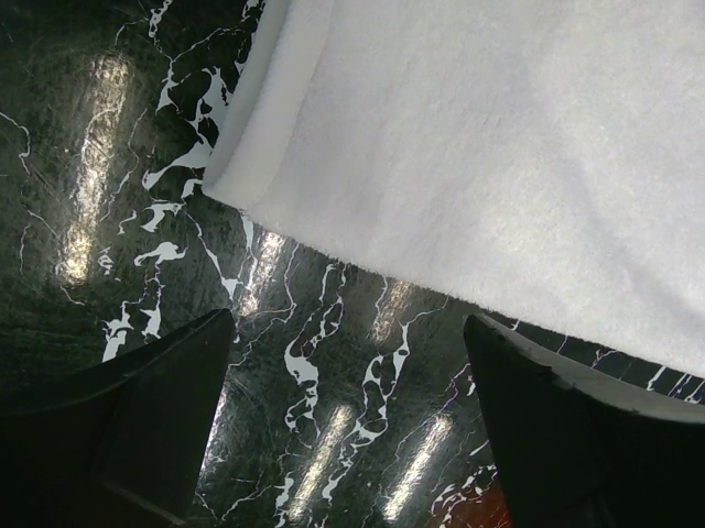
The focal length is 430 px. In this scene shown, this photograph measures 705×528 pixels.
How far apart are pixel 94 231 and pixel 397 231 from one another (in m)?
0.136

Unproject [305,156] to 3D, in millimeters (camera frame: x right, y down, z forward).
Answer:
(-19, -44, 170)

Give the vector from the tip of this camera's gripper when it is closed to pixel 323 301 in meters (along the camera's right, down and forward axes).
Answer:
(-0.015, -0.001, 0.087)

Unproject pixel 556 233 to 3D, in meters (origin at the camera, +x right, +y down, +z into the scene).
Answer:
(0.109, -0.019, 0.231)

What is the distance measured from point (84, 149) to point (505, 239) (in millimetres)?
199

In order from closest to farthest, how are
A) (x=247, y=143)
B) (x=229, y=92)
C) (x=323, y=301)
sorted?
(x=247, y=143) < (x=229, y=92) < (x=323, y=301)

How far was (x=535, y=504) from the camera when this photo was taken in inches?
3.71

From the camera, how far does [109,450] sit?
0.075 metres

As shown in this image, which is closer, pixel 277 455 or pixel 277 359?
pixel 277 359

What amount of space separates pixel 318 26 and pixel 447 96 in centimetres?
6.6

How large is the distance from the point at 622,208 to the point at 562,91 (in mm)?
82

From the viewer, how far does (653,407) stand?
0.071 m

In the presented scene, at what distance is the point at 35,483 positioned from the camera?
0.197ft

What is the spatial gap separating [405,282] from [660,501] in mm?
169

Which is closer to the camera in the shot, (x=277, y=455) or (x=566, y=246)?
(x=566, y=246)

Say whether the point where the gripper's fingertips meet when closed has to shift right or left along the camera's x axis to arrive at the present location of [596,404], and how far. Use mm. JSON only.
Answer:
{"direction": "right", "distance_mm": 43}

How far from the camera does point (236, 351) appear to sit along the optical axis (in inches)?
9.22

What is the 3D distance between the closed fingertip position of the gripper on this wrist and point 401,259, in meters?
0.074

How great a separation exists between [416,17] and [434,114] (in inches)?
1.56

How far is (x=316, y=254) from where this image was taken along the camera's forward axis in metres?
0.222

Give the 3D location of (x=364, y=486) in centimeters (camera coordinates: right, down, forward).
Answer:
(0.7, 16.3, 31.9)

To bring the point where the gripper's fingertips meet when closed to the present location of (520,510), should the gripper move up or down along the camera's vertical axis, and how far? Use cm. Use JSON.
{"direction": "down", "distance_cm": 3.9}

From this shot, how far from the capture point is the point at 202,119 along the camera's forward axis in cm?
17.9

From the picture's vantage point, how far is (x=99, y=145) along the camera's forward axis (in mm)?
172

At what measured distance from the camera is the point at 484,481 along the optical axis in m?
0.362

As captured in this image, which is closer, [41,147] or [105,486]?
[105,486]

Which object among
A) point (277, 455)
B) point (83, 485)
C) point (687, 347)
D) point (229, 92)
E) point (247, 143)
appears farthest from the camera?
point (687, 347)
